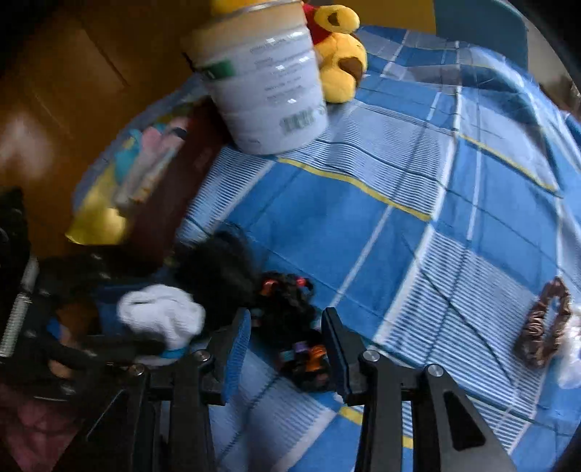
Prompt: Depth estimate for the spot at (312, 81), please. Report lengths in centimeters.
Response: 17

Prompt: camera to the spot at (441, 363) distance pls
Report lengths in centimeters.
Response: 11

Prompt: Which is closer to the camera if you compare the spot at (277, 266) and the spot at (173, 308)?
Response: spot at (173, 308)

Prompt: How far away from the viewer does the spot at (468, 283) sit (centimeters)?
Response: 12

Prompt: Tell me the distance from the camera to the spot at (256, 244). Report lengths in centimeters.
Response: 18

